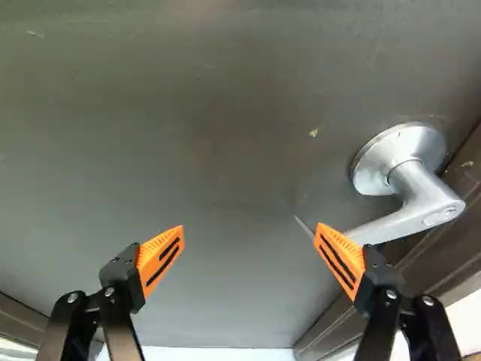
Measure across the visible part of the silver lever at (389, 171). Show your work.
Real size ≈ 9.0 cm
Edges: (378, 135), (409, 234)
Apparent size = √((409 - 378)² + (234 - 135)²) = 104 px
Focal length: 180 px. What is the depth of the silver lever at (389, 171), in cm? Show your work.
Distance from the camera = focal length × real size / apparent size = 180 × 9.0 / 104 = 15.6 cm
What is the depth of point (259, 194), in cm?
21.6
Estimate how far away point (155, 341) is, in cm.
74.0
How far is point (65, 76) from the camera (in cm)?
14.0
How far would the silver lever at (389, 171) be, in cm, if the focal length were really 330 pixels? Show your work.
Distance from the camera = focal length × real size / apparent size = 330 × 9.0 / 104 = 28.6 cm
